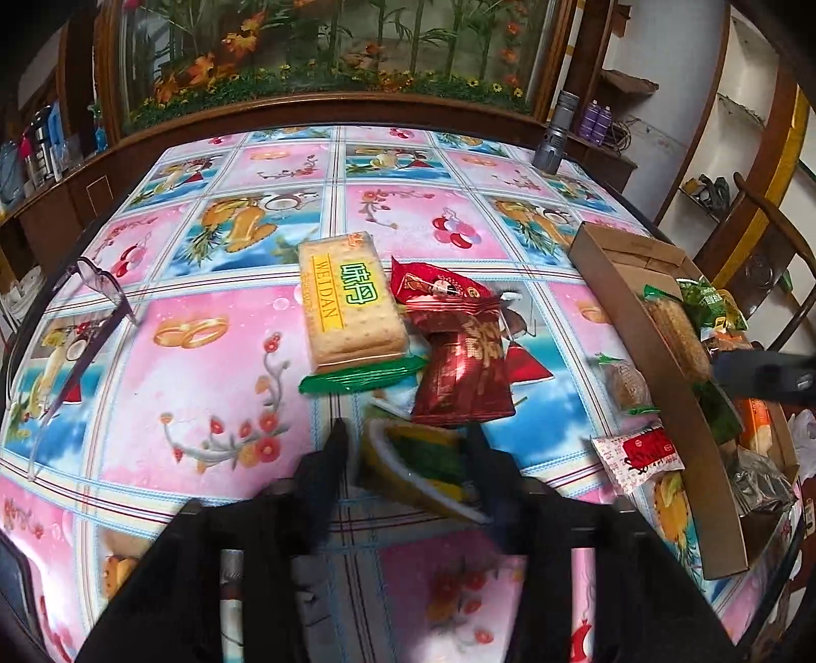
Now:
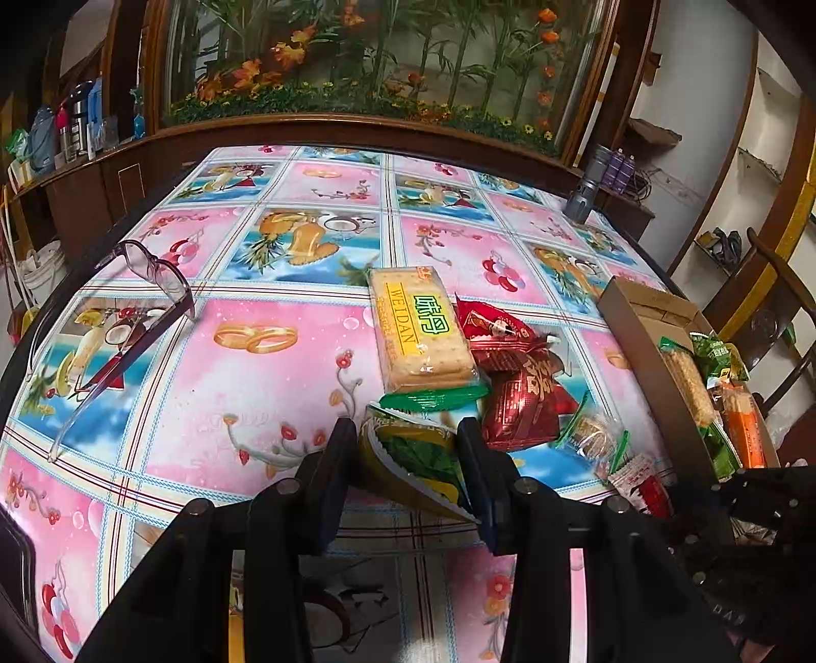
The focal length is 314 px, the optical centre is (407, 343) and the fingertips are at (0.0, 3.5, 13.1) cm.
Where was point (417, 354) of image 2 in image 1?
[339, 328]
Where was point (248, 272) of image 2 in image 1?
[187, 267]
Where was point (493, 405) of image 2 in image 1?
[428, 373]
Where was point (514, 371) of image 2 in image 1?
[451, 332]
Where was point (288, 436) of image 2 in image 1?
[216, 430]
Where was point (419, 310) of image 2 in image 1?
[345, 280]
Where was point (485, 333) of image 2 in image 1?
[425, 295]
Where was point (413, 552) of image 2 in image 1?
[343, 549]
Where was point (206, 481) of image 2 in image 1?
[148, 482]
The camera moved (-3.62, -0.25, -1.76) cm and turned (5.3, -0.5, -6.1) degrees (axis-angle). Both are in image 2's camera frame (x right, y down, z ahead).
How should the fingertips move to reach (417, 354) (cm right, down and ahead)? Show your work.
In image 1: (339, 328)
Lens distortion: small
Corrected for the turn = (339, 328) rotated by (-5.3, 0.5, 6.1) degrees = (342, 350)
Shift in x = 342 - 417 = -75 px
Pixels from centre = 342 - 407 = -65 px
Depth = (focal length · move right - pixels from centre · move ahead) / shift = (314 · (-3.62) - (-65) · (-1.76)) / (-75) = (-1136.68 - 114.4) / (-75) = -1251.08 / (-75) = 16.7 cm
Right of the camera = (x - centre x) · depth / focal length = (417 - 407) · 16.7 / 314 = 0.5 cm
Down from the camera = (y - centre y) · depth / focal length = (354 - 343) · 16.7 / 314 = 0.6 cm
Offset = (right, down, depth) - fingertips = (0.5, 0.6, 16.7) - (0.0, 3.5, 13.1) = (0.5, -2.9, 3.6) cm
Between the fingers? no
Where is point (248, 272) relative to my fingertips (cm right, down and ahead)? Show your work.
In image 1: (187, 267)
Lens distortion: too large to triangulate
Depth by eye ≈ 21.4 cm
Right of the camera ≈ -12.2 cm
Down from the camera ≈ -5.4 cm
Offset = (right, down, depth) - fingertips = (-12.2, -5.4, 21.4) - (0.0, 3.5, 13.1) = (-12.2, -8.9, 8.3) cm
Between the fingers? no
